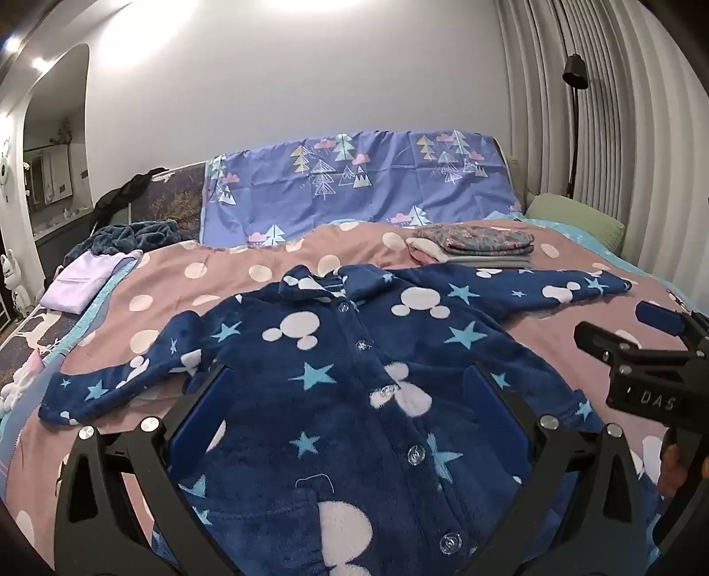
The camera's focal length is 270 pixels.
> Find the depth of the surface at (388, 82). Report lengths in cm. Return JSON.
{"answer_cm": 113.2}
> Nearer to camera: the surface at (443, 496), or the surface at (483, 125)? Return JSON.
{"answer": "surface at (443, 496)"}
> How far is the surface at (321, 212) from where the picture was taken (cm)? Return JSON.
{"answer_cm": 112.1}
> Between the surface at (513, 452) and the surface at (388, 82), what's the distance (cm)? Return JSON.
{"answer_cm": 156.4}
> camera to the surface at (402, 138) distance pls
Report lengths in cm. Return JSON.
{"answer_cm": 114.7}
